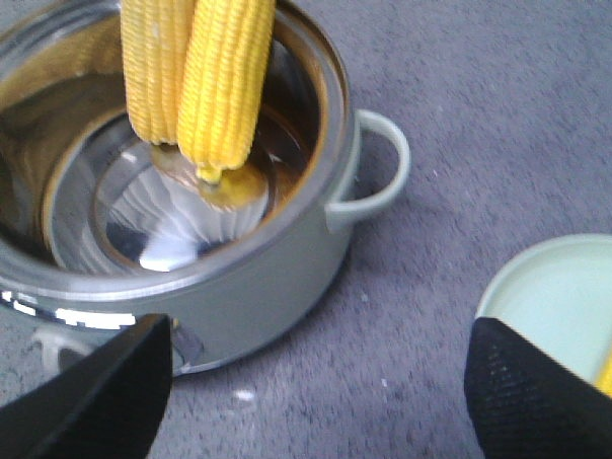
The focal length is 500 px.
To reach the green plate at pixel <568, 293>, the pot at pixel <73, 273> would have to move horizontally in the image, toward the right.
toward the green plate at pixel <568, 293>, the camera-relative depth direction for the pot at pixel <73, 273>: farther
